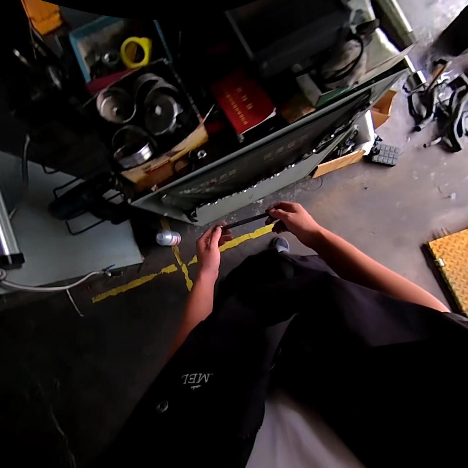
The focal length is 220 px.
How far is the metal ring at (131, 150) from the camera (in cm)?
44.1
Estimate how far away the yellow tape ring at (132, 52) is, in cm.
48.6
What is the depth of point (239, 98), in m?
0.49
